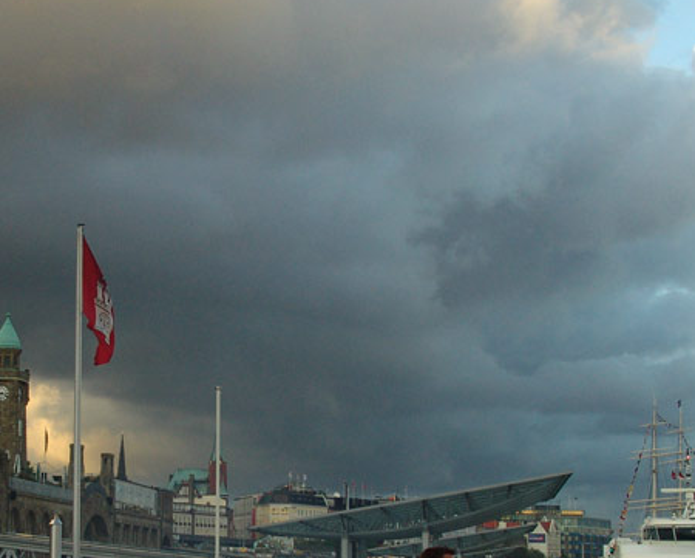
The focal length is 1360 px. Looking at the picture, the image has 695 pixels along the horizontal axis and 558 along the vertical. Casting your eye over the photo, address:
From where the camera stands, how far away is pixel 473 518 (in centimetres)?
4637

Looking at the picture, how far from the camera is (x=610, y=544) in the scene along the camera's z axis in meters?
40.9

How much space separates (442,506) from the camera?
45118 mm

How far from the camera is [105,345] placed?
27666mm

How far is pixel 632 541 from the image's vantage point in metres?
36.1

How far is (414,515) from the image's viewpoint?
4573 centimetres

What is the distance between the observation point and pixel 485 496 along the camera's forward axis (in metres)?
44.3

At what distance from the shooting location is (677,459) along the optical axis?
56.9 meters

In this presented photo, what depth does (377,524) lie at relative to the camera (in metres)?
45.8
